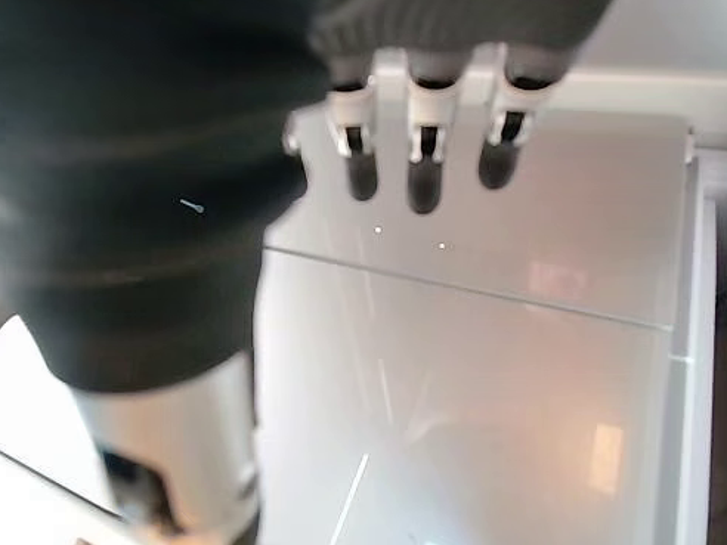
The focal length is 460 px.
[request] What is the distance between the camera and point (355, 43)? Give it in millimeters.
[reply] 74 mm
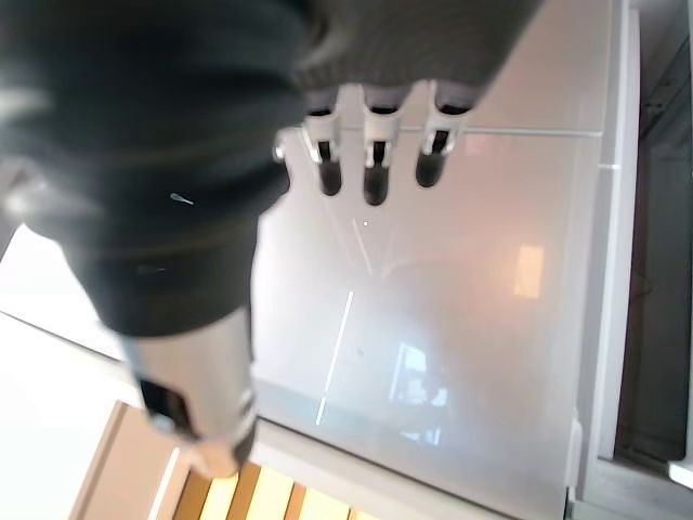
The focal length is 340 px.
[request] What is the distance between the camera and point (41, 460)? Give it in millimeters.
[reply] 630 mm
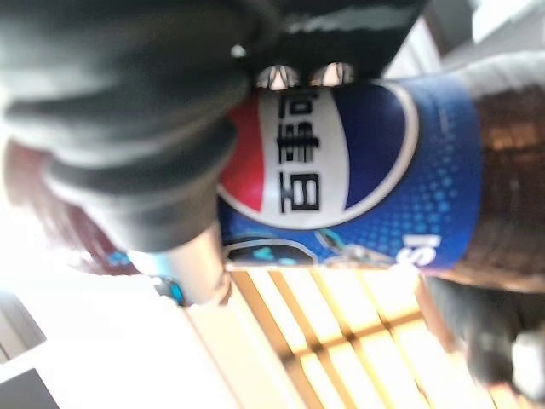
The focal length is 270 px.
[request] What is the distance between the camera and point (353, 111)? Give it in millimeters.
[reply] 67 mm
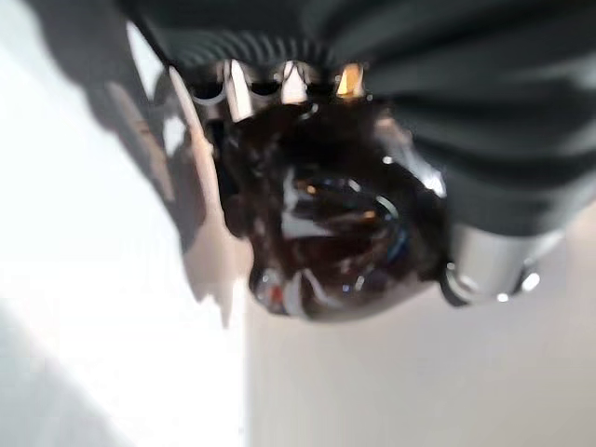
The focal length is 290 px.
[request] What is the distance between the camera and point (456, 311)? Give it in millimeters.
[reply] 218 mm
